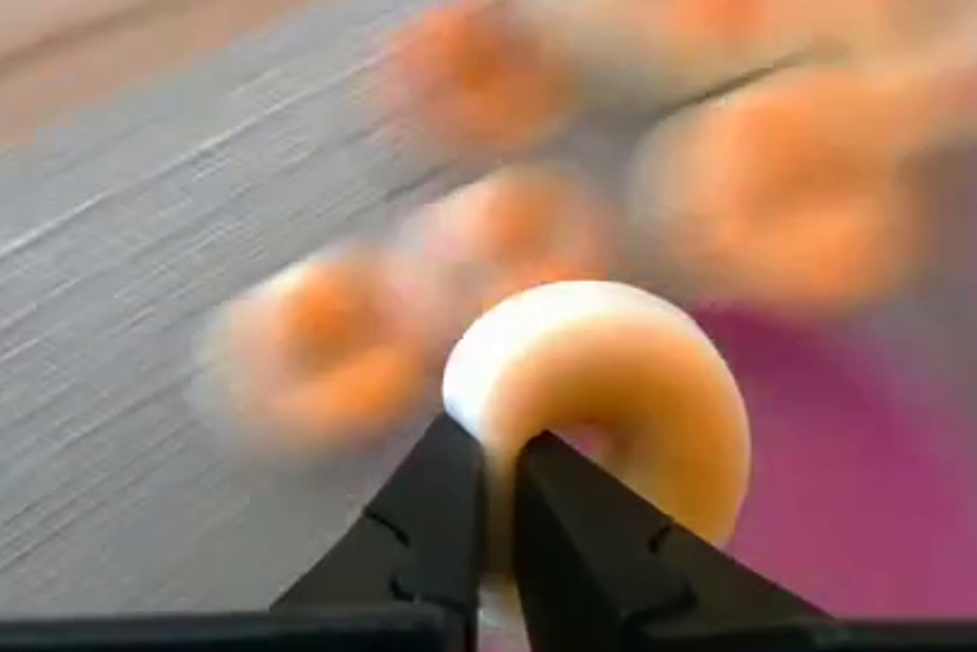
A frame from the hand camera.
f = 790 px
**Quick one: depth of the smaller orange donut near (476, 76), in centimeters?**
23.9 cm

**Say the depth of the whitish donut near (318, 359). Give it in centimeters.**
19.9 cm

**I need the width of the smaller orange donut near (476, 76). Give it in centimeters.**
5.2 cm

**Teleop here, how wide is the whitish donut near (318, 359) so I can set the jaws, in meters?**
0.055 m

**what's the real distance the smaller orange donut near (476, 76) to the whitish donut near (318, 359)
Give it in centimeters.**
10.2 cm

